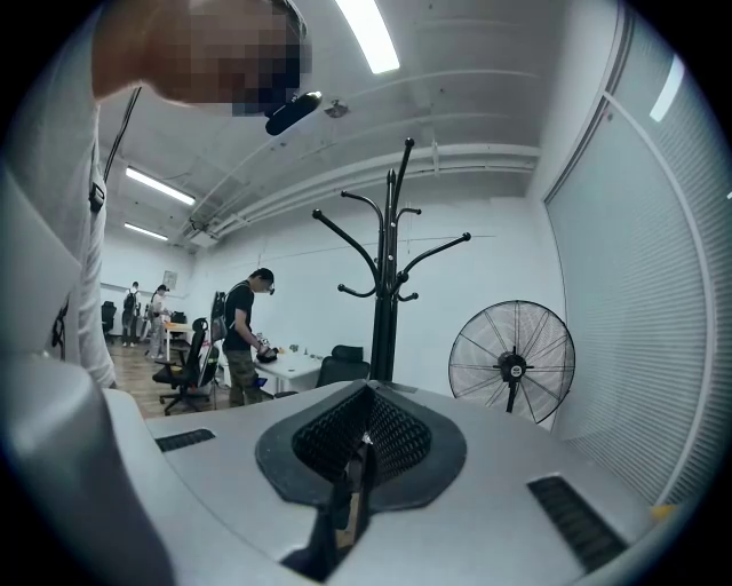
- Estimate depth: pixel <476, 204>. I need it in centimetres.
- 157.0 cm.
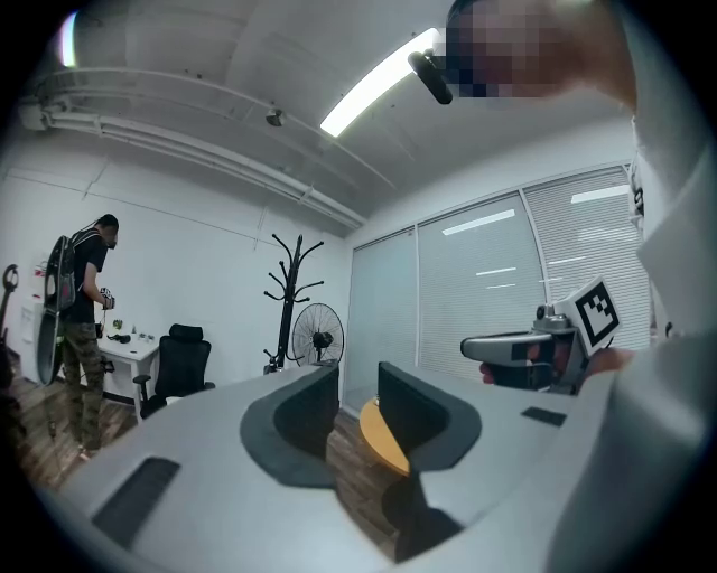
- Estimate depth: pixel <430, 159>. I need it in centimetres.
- 184.2 cm.
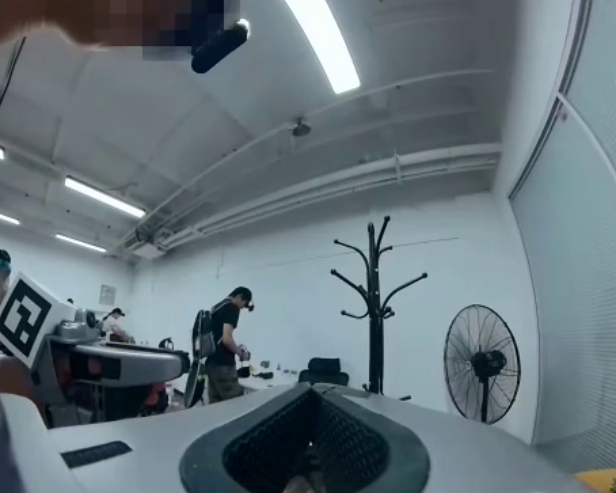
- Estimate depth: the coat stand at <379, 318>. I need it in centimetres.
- 70.4 cm.
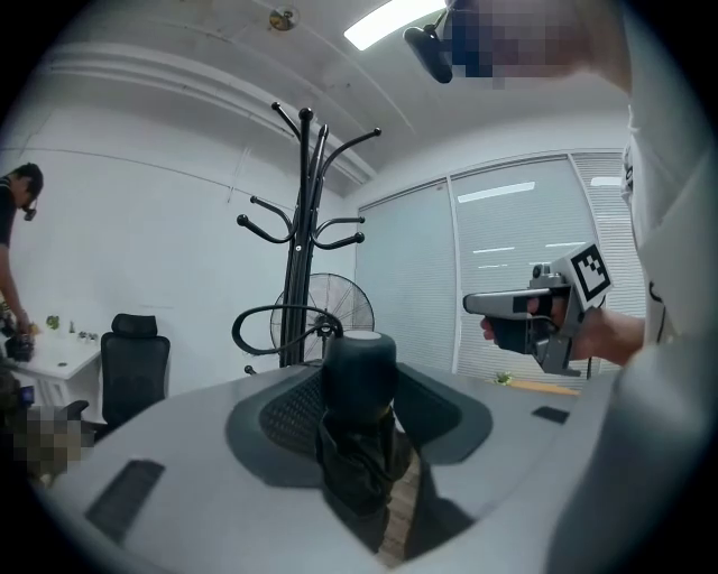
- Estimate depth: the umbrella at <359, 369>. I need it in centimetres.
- 8.2 cm.
